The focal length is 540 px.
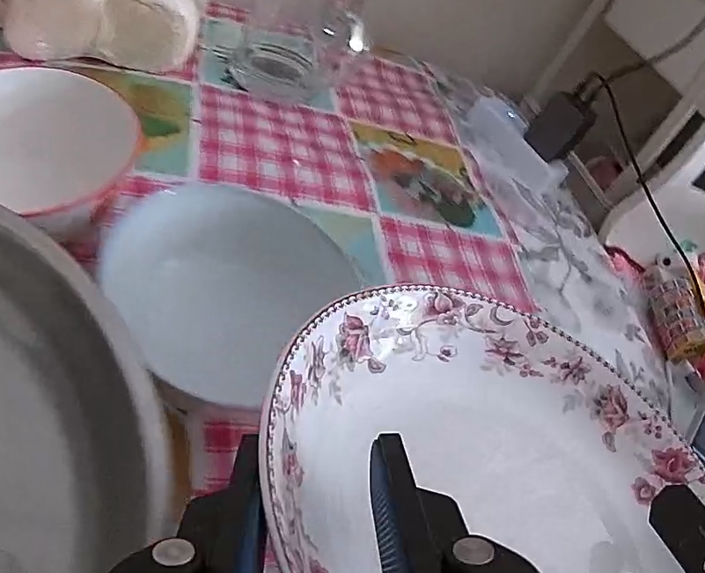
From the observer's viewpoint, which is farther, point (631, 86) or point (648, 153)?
point (631, 86)

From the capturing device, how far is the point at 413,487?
100 mm

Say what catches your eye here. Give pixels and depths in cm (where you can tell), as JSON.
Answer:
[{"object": "pale blue bowl", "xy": [222, 280], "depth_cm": 24.5}, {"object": "glass mug", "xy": [301, 15]}]

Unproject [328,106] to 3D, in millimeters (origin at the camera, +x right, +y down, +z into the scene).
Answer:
(-19, -153, 442)

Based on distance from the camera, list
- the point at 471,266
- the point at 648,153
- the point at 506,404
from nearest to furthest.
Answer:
the point at 506,404 < the point at 471,266 < the point at 648,153

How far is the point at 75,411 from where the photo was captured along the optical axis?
0.511 feet

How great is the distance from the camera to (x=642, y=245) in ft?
1.740

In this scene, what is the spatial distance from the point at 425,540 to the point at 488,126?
20.10 inches

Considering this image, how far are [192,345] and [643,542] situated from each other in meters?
0.201

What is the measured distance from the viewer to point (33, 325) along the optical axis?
0.163 meters

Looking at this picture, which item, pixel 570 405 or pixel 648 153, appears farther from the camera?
pixel 648 153

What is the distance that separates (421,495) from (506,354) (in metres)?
0.113

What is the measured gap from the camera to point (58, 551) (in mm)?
134

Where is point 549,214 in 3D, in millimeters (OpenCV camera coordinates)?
(193, -71, 502)

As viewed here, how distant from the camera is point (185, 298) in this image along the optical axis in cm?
23.0

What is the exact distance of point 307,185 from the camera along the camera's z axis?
0.354 metres

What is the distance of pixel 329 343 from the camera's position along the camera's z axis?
0.507 feet

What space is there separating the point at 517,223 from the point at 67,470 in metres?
0.408
